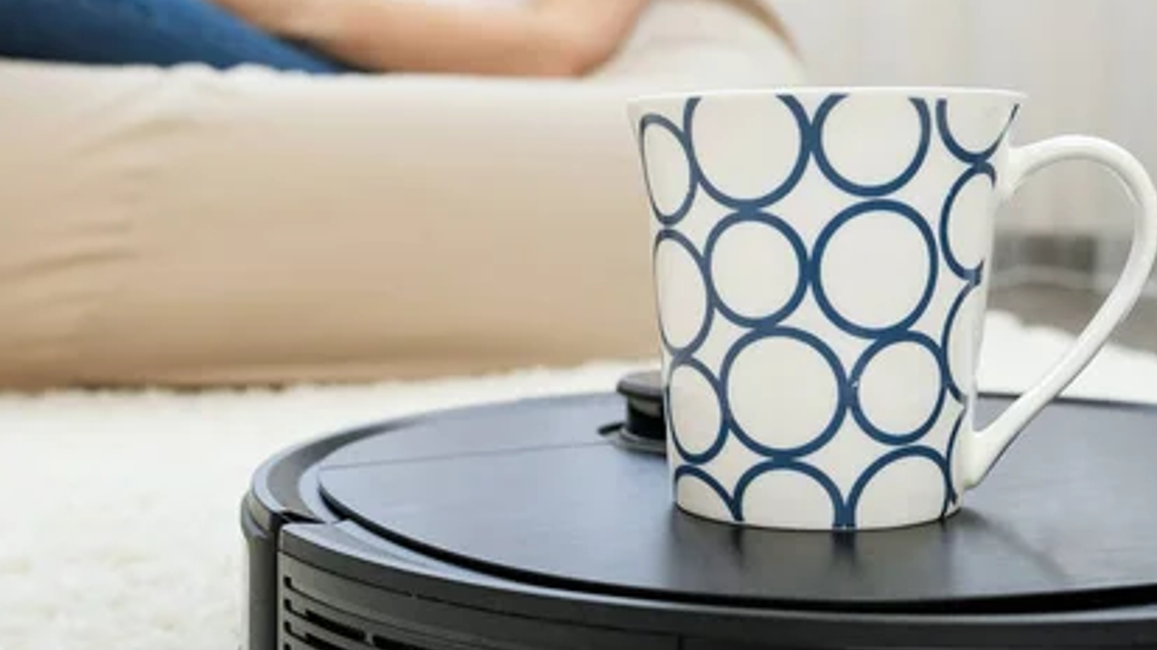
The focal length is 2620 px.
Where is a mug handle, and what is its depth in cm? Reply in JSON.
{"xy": [1105, 315], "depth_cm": 68.1}
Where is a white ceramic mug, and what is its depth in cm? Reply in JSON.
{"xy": [844, 295], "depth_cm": 64.0}
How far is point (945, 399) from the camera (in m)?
0.658
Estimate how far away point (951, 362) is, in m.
0.657
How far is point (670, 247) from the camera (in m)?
0.661
